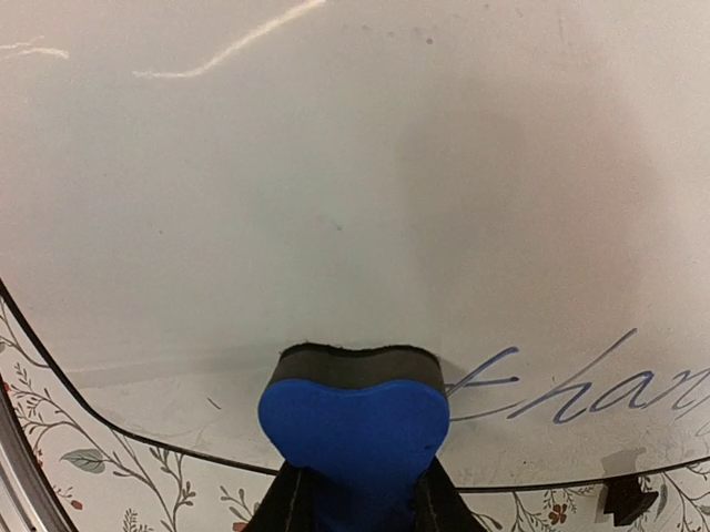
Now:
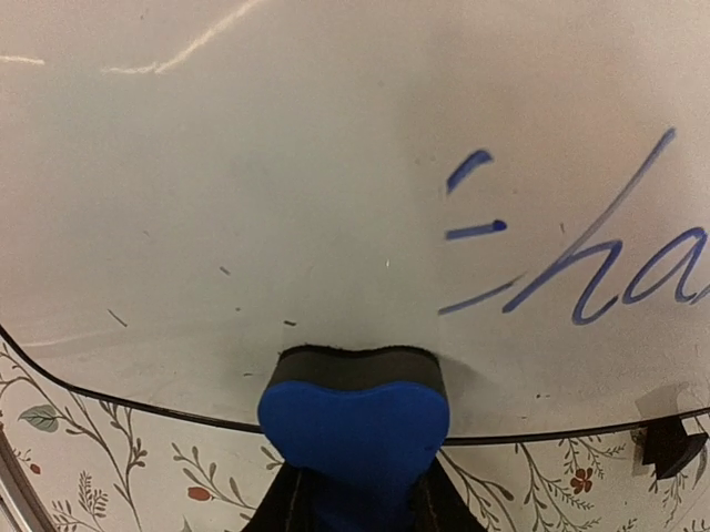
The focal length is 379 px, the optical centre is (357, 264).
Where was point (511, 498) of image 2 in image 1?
[501, 527]
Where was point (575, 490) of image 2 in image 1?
[552, 521]
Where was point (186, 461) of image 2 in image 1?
[233, 501]
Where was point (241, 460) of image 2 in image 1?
hidden
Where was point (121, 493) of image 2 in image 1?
[167, 528]
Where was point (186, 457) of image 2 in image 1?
[233, 497]
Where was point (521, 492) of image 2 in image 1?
[509, 524]
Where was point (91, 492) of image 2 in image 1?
[136, 527]
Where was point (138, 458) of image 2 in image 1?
[186, 498]
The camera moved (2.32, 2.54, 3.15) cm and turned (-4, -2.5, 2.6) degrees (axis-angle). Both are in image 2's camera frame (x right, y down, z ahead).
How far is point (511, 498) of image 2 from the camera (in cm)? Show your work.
In image 1: (501, 527)
Lens distortion: too large to triangulate
Depth by eye: about 13.5 cm
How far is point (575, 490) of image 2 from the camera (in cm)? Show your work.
In image 1: (552, 521)
Lens distortion: too large to triangulate
Depth by eye: about 13.5 cm
